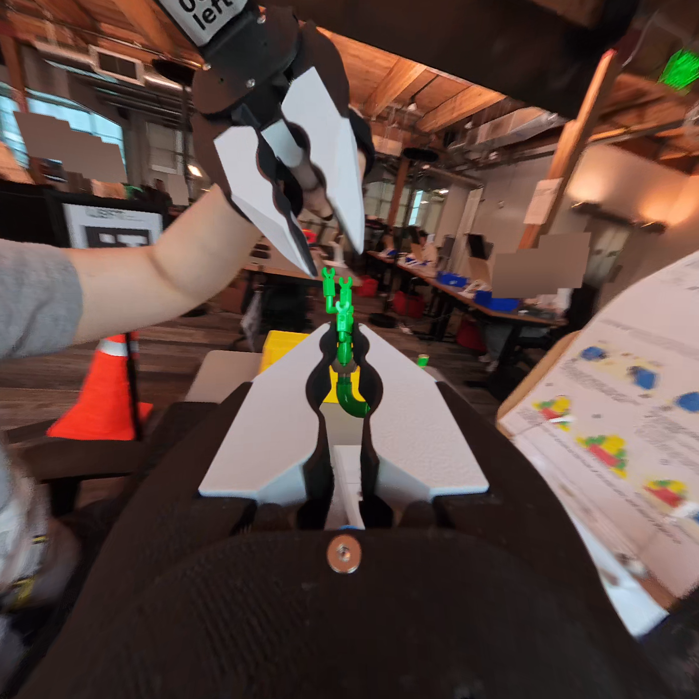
Range to the spot at pixel (121, 52)? A rough figure will do. Say it as you would aloud. four hundred eighty-eight centimetres
Range to the green stem assembly at (344, 340)? A rough figure will do. Say it as you would aloud. thirteen centimetres
Range to the spot at pixel (351, 434)? A rough figure will do. Say it as you would aloud. sixty-five centimetres
Range to the spot at pixel (438, 496)? A rough figure will do. Say it as you would aloud. six centimetres
Range to the spot at pixel (285, 370)? A rough figure will do. Say it as you would aloud. ten centimetres
Range to the spot at pixel (63, 593)? A rough figure will do. Say it as you would aloud. thirty centimetres
Tell me which of the spot at pixel (445, 248) and the spot at pixel (477, 78) is more distant from the lens. the spot at pixel (445, 248)
Calculate the distance from the green stem assembly at (344, 340) to the spot at pixel (438, 496). A rough figure will do. Say it as you would aloud. eight centimetres
